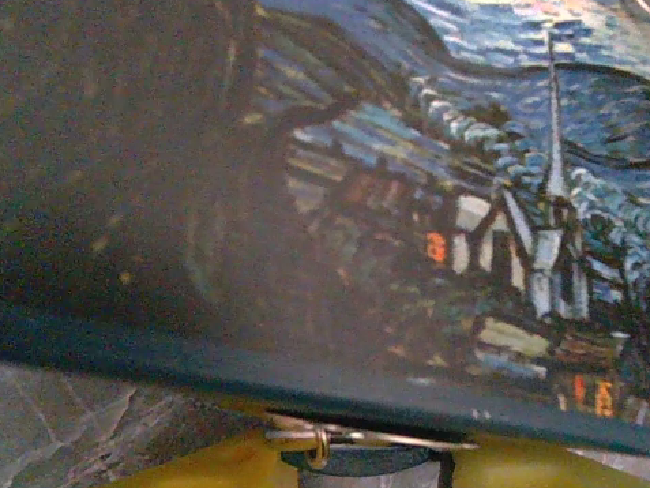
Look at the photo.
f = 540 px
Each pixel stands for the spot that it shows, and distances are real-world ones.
[request] What is the Euclidean distance between the spot at pixel (91, 435) and the spot at pixel (619, 484)?
[reply] 8.6 centimetres.
[request] Give me the depth of the spot at pixel (619, 484).
[reply] 6.4 centimetres.
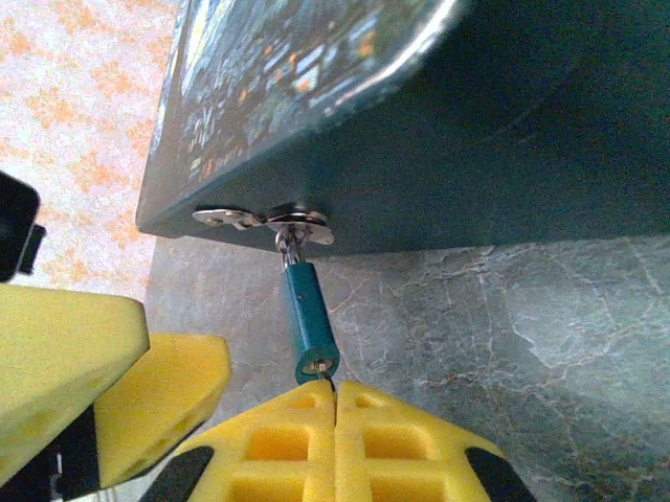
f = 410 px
[request] What is the Euclidean distance between the spot at pixel (73, 345) and the padlock at pixel (307, 314)?
[reply] 5.3 centimetres.
[request] Give me the depth of the spot at pixel (429, 447).
[reply] 6.7 centimetres.
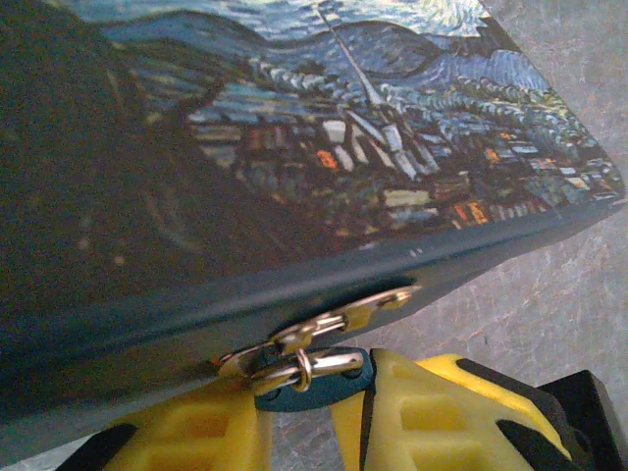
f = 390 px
[request] What is the Euclidean distance between the spot at pixel (299, 27) and the padlock at pixel (319, 385)?
[reply] 6.7 centimetres.
[request] Give me the depth of the spot at pixel (507, 60).
[reply] 9.7 centimetres.
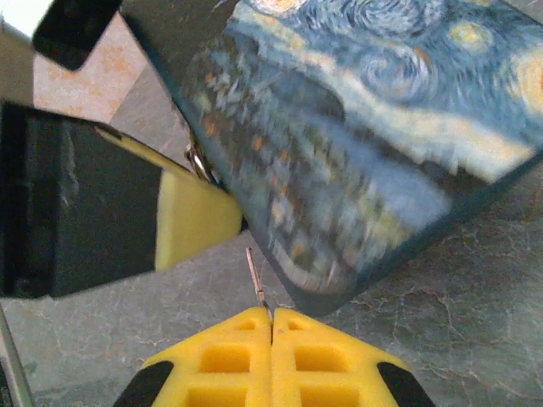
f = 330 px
[request] What is the Euclidean distance between the tin at pixel (373, 144) and the spot at pixel (165, 57)?
[reply] 9.6 centimetres.
[request] Give me the depth of the spot at pixel (344, 151).
[reply] 12.2 centimetres.
